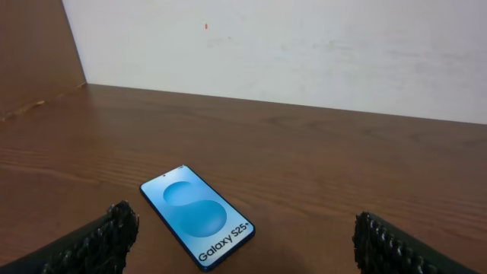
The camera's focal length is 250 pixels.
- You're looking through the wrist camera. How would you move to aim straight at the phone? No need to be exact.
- 4 centimeters to the left / 14 centimeters down
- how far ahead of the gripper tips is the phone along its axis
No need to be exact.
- 13 centimeters
